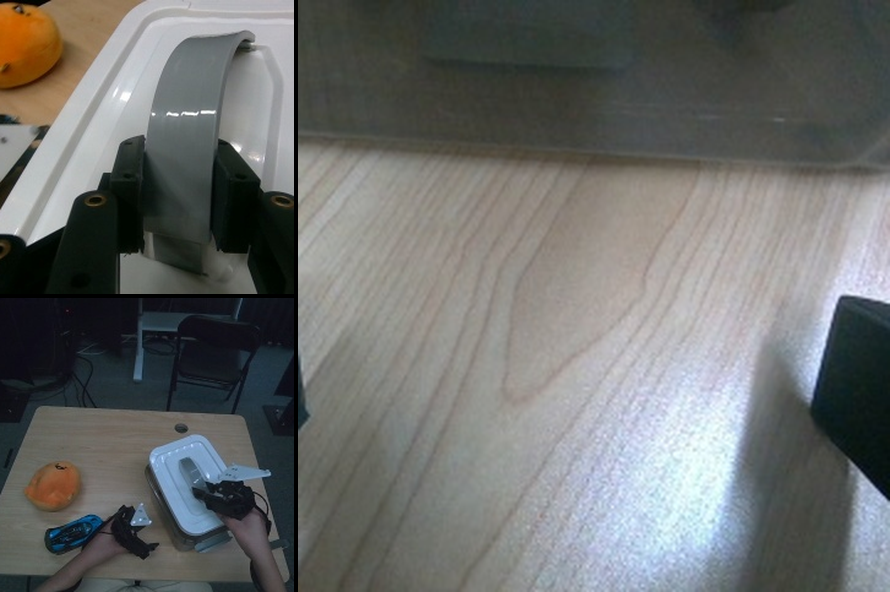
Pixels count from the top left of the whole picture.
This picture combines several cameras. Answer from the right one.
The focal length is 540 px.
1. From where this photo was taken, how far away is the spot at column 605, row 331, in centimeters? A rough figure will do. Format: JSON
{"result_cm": 10}
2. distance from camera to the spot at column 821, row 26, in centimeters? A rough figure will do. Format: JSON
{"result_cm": 9}
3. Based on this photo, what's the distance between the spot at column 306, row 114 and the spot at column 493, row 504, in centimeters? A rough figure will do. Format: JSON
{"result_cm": 9}
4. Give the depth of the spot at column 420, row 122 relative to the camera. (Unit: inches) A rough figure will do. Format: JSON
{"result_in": 4}
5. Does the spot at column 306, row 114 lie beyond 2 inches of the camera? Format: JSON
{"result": true}
